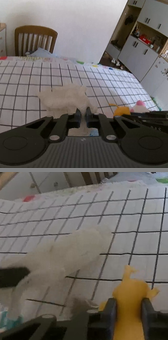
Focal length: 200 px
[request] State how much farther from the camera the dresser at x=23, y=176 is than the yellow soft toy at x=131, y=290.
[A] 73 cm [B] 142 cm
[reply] [A] 73 cm
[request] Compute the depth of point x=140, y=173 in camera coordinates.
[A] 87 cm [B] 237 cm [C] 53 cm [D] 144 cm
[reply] [A] 87 cm
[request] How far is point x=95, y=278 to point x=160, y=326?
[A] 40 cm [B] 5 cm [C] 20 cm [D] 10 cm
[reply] [C] 20 cm
